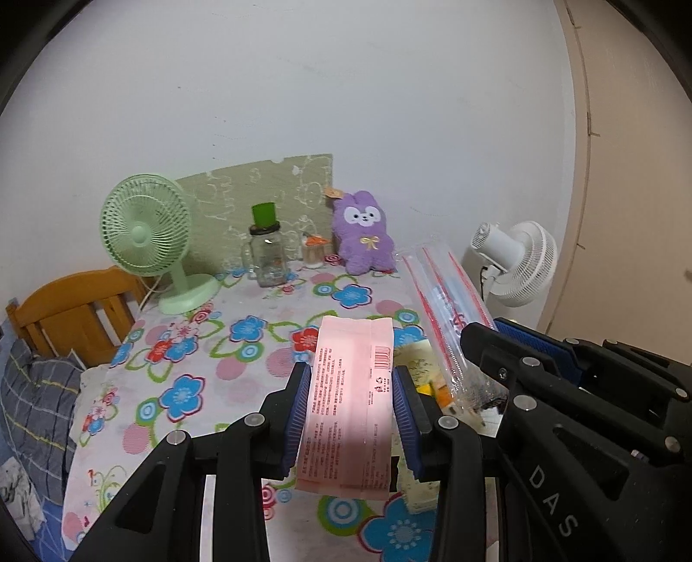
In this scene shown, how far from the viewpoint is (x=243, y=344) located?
428 mm

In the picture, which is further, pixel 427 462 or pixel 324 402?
pixel 324 402

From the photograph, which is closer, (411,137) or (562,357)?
(562,357)

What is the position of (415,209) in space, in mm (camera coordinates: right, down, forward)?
(198, -274, 737)

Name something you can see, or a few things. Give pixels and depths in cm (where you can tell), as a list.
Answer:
- wooden headboard [69,311]
- green lid [264,215]: 52.2 cm
- green desk fan [147,234]: 37.6 cm
- flat pink packet [350,385]: 11.4 cm
- flower-print table [195,346]: 42.4 cm
- purple plush bunny [366,234]: 60.6 cm

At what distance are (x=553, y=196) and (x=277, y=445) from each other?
1279 millimetres

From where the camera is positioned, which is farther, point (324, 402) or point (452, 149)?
point (452, 149)

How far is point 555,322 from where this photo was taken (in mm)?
1020

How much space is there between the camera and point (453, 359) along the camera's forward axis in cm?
13.0

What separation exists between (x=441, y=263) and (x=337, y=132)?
1.944 ft

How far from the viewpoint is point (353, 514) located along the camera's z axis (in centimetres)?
20.0

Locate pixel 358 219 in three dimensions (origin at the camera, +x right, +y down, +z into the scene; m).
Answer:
(0.024, -0.196, 0.612)

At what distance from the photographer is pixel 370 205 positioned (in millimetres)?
641

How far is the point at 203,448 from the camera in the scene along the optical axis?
0.215ft

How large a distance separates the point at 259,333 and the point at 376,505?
1.115 feet

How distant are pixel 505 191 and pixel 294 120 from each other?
28.85 inches

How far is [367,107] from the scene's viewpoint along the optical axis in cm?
55.4

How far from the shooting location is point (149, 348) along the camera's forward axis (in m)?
0.415
